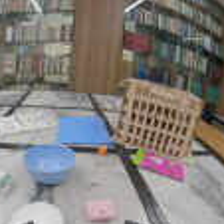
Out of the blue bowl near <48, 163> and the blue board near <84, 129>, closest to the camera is the blue bowl.
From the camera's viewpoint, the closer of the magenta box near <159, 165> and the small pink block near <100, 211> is the small pink block.
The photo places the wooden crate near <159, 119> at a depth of 71.5 centimeters.
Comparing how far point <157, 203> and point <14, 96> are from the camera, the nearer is point <157, 203>.
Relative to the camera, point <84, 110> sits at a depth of 117.9 centimeters.
